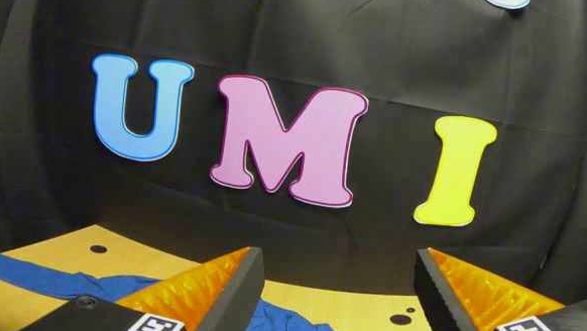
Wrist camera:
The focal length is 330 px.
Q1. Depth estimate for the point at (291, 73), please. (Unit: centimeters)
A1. Approximately 72.4 cm.

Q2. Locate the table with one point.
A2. (377, 304)

